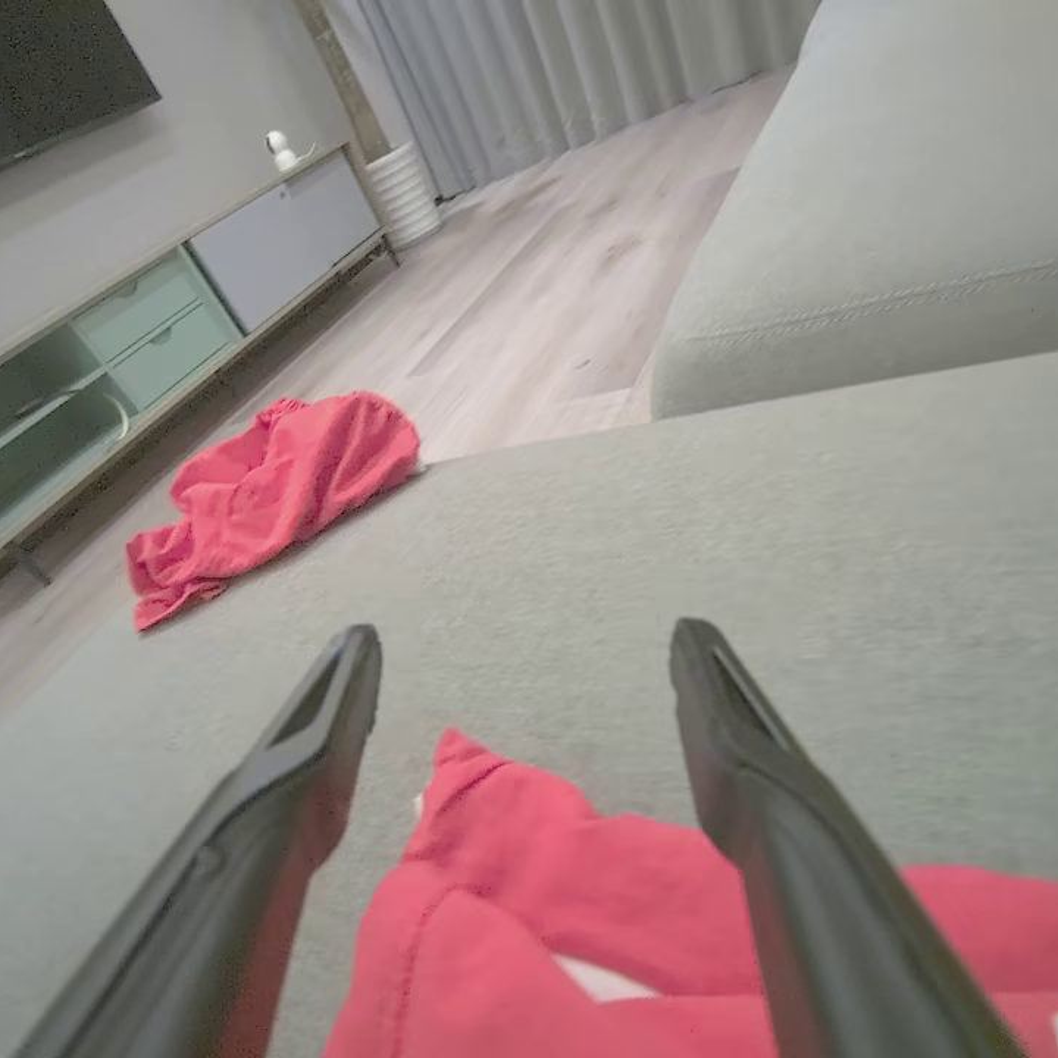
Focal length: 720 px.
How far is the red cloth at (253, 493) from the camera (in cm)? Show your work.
Actual size ≈ 20.7 cm
Opposite edges: (128, 570), (396, 407)
Apparent size = √((396 - 128)² + (570 - 407)²) = 314 px
Distance from the camera = focal length · actual size / apparent size = 720 · 20.7 / 314 = 47.5 cm
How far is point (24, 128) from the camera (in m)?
2.048
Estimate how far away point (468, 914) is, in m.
0.154
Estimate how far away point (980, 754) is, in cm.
17.5
